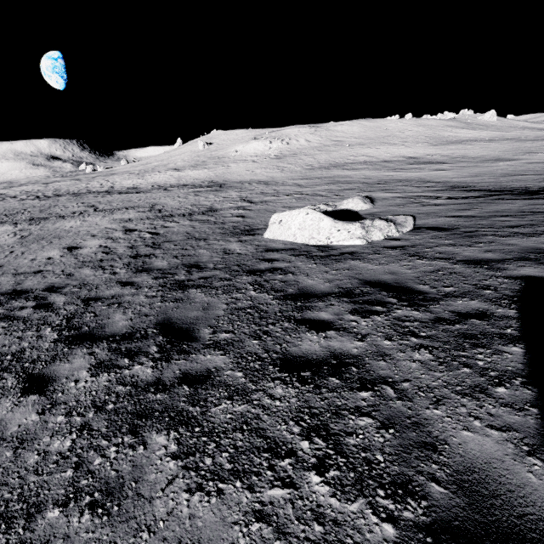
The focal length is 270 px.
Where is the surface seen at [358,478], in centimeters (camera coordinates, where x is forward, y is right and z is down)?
(210, 67, 160)

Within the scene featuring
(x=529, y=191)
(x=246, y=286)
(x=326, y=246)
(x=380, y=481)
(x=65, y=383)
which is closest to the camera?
(x=380, y=481)

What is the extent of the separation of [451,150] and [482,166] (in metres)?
13.7

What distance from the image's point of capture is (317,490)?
2061 mm

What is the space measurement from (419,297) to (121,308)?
605 cm

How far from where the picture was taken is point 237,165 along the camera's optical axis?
159ft

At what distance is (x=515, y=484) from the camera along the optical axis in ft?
6.32

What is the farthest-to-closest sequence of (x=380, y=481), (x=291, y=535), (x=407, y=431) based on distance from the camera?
1. (x=407, y=431)
2. (x=380, y=481)
3. (x=291, y=535)

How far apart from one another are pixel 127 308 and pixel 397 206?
14.1 meters

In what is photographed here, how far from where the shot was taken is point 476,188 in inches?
691

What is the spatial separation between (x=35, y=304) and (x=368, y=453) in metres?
8.28

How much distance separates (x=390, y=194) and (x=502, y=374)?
17.8 metres

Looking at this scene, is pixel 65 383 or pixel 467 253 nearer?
pixel 65 383

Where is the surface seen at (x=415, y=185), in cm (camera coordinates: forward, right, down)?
(2120, 1116, -673)

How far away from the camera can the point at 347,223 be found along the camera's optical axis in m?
9.34

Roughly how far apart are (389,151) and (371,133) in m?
17.3

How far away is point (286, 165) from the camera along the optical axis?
4338cm

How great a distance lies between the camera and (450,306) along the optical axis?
441 cm

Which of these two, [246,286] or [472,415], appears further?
[246,286]

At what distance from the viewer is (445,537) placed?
1708 mm

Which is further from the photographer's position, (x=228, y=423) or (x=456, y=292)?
(x=456, y=292)

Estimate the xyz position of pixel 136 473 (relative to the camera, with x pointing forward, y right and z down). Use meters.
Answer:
(2.38, -1.19, 1.76)

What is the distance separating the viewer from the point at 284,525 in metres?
1.88
